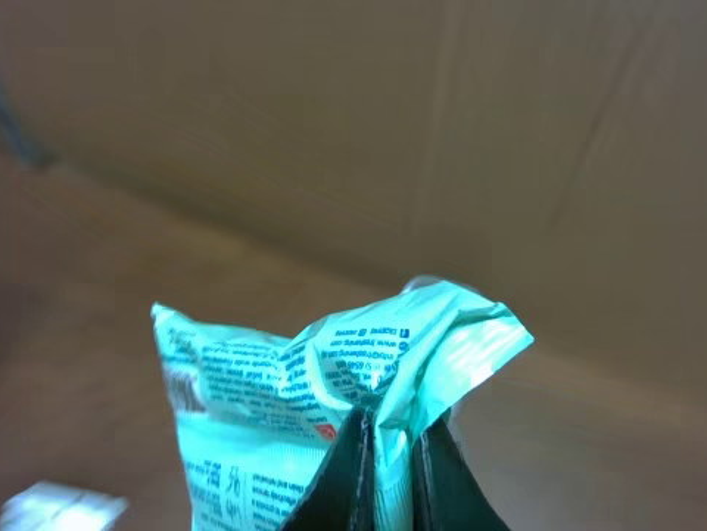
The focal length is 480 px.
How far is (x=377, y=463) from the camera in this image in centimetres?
8.1

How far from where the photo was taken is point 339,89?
471 millimetres

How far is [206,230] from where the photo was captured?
2.317ft

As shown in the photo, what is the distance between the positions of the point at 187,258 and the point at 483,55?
46.9 cm

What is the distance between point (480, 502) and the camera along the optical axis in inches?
2.34

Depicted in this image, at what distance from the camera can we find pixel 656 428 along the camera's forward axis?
19.96 inches

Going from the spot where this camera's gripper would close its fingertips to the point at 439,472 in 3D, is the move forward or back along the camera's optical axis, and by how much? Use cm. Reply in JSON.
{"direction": "back", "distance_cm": 2.7}

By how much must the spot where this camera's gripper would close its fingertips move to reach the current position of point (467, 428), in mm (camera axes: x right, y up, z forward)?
(117, -142, 415)

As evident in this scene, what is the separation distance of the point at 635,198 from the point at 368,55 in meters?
0.275

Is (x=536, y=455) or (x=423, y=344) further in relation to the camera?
(x=536, y=455)

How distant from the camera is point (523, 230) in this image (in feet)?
1.594

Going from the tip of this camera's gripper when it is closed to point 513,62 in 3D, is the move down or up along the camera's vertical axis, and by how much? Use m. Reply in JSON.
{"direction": "up", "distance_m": 0.202}

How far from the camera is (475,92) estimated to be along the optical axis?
413 millimetres

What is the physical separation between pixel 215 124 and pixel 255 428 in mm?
519

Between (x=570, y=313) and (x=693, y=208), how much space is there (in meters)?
0.180

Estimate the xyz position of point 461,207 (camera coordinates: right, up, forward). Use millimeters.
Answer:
(116, 62, 501)

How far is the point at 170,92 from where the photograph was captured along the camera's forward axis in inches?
22.57

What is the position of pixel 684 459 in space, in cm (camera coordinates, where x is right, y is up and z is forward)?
(35.7, -20.9, 48.4)

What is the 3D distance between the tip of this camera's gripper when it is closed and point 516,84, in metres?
0.376

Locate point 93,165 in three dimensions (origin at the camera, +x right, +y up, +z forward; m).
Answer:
(-0.383, 0.148, 0.740)

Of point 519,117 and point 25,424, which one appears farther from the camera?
point 25,424

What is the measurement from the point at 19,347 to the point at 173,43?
383mm

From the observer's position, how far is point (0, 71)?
2.256 ft

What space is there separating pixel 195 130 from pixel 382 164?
0.809 ft

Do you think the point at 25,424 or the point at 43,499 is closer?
the point at 43,499

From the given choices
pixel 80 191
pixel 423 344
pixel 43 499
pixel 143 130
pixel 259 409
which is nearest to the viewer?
pixel 423 344

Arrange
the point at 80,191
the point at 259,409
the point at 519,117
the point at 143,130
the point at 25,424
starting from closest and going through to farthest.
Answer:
the point at 259,409 < the point at 519,117 < the point at 25,424 < the point at 143,130 < the point at 80,191
